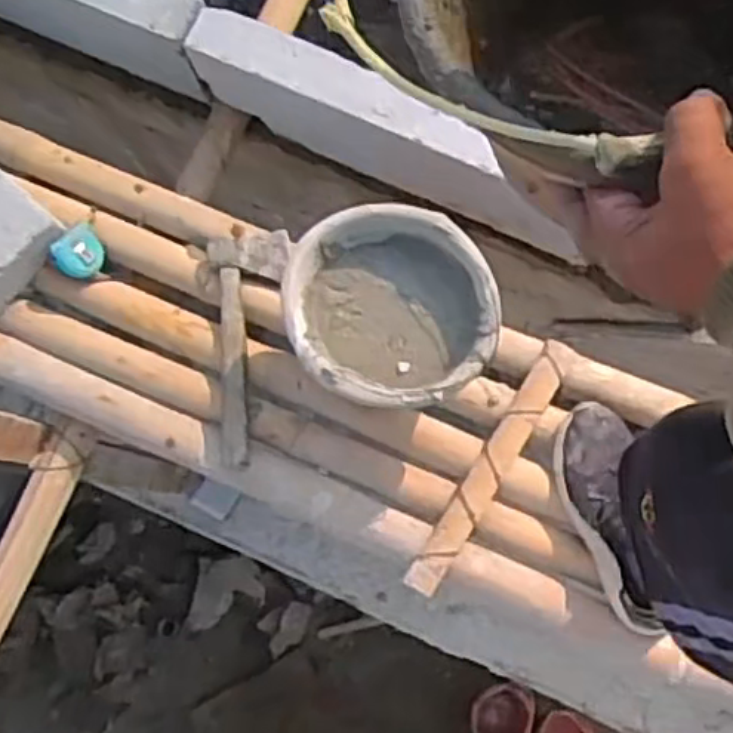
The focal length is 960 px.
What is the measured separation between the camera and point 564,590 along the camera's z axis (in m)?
1.230

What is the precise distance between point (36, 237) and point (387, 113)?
0.503 metres

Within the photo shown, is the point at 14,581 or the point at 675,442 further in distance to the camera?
the point at 14,581

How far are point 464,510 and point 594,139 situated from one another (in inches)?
34.44

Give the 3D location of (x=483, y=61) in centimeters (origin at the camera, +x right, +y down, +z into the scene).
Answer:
(7.7, -20.1, 61.3)

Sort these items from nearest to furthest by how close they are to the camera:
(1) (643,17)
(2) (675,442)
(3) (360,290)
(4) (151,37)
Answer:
(1) (643,17) → (2) (675,442) → (3) (360,290) → (4) (151,37)

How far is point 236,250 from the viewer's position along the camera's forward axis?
1.347 m

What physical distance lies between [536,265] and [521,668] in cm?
86.0

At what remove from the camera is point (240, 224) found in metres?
1.354

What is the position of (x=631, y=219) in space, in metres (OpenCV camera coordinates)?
(0.120, -0.067, 0.423)

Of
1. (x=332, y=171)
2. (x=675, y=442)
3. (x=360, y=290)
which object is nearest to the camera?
(x=675, y=442)

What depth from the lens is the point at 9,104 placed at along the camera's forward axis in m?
1.909

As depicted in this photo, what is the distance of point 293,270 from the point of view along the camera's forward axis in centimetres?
118.2

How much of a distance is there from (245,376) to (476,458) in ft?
1.076

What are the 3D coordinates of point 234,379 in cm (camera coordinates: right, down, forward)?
(-17.3, 1.6, 130.3)

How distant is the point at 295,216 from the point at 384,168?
18.99 inches

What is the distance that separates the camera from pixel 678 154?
38.5cm

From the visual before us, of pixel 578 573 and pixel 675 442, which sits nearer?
pixel 675 442

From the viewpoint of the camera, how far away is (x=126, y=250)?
4.548ft

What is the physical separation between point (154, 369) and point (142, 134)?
1.804 feet

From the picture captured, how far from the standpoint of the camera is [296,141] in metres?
1.471

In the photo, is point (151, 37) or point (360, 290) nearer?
point (360, 290)

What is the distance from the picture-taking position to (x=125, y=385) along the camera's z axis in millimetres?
1356
